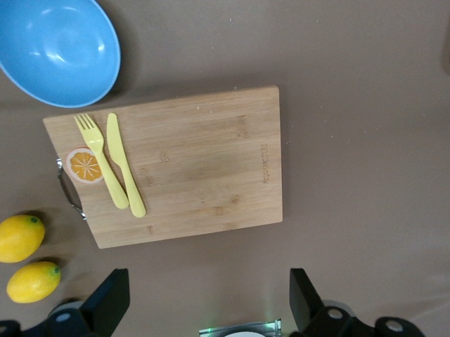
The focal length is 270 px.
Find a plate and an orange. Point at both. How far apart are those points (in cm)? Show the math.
Plate: pixel (60, 49), depth ≈ 33.3 cm
Orange: pixel (81, 165), depth ≈ 39.7 cm
Offset in the image plane ≈ 14.2 cm
Depth offset = 39.7 - 33.3 = 6.4 cm
Straight-line distance = √(offset in the image plane² + depth offset²) = √(14.2² + 6.4²) = 15.6 cm
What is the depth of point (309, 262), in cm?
55.3
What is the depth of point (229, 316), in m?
0.608
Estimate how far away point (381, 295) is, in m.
0.625
